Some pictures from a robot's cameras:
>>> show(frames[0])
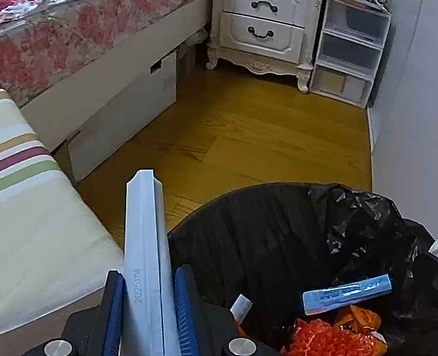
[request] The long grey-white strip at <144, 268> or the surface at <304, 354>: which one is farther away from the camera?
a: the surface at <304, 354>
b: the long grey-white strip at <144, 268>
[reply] a
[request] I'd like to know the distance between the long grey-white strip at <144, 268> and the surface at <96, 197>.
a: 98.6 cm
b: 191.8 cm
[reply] a
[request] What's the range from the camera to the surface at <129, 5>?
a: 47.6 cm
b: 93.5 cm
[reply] b
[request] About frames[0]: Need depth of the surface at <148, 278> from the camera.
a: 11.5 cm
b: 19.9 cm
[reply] a
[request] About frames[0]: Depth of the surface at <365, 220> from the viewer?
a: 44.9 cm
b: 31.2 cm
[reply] b
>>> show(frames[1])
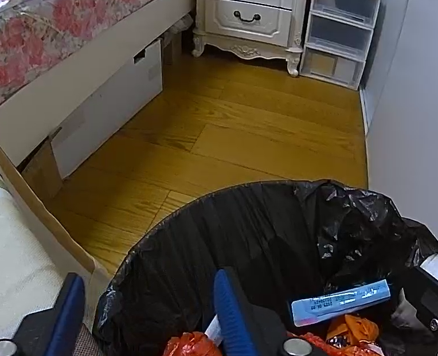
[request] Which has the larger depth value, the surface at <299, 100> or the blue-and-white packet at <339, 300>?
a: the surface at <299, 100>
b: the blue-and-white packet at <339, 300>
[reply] a
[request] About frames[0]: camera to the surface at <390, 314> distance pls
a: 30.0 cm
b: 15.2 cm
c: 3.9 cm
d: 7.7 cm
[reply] a
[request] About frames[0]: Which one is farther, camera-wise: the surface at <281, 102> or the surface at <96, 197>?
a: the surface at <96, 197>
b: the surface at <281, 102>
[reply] b
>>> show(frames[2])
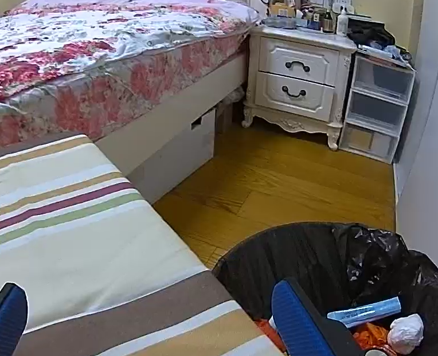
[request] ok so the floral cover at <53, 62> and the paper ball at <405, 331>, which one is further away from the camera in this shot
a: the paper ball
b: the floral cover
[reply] b
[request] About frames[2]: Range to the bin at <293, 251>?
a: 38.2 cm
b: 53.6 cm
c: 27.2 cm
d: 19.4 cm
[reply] a
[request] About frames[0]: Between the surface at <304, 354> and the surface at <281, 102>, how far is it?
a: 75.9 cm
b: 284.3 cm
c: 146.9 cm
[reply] c
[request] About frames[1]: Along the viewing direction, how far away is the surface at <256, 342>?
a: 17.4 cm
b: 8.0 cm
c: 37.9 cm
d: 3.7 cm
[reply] b
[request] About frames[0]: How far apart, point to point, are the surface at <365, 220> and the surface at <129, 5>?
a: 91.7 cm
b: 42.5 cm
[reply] a
